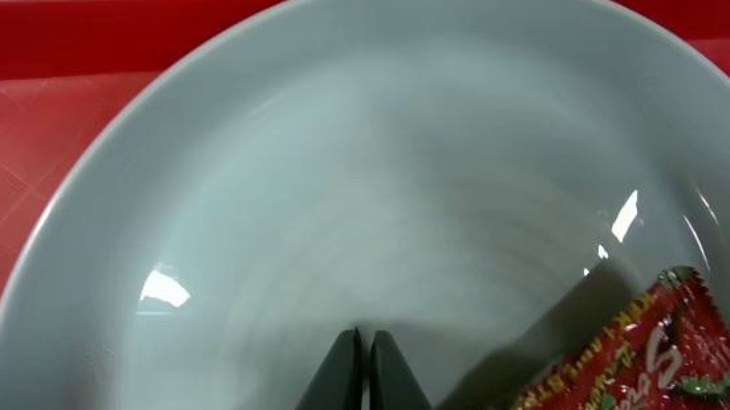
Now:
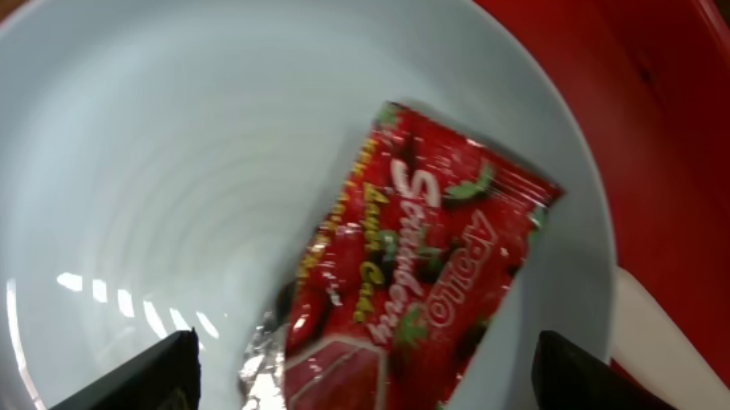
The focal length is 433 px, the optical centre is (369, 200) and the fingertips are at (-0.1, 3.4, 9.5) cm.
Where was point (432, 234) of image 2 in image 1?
out of view
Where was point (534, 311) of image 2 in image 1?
out of view
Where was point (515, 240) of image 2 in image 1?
out of view
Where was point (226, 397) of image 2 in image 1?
out of view
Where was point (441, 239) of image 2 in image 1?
out of view
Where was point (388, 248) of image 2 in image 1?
out of view
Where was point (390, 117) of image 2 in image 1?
[675, 279]
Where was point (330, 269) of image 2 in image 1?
out of view
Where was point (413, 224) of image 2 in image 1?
[635, 399]
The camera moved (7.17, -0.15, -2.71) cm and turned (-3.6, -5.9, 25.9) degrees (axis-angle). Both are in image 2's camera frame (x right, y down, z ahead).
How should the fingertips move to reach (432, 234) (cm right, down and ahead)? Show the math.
In image 1: out of view, so can't triangulate
Depth: about 11.9 cm
Right of the camera = (x - centre x) * depth / focal length = (432 - 369) * 11.9 / 433 = 1.7 cm
Down from the camera = (y - centre y) * depth / focal length = (234 - 200) * 11.9 / 433 = 0.9 cm
Offset = (right, down, depth) - fingertips = (1.7, 0.9, 11.9) - (-0.1, 3.4, 9.5) = (1.8, -2.5, 2.4) cm
Is that point where the fingertips would close? no
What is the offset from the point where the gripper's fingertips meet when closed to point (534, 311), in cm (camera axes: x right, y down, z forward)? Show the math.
In image 1: out of view, so can't triangulate
Depth: about 12.5 cm
Right of the camera = (x - centre x) * depth / focal length = (534 - 369) * 12.5 / 433 = 4.8 cm
Down from the camera = (y - centre y) * depth / focal length = (311 - 200) * 12.5 / 433 = 3.2 cm
Offset = (right, down, depth) - fingertips = (4.8, 3.2, 12.5) - (-0.1, 3.4, 9.5) = (4.9, -0.2, 3.0) cm
Is that point where the fingertips would close? no
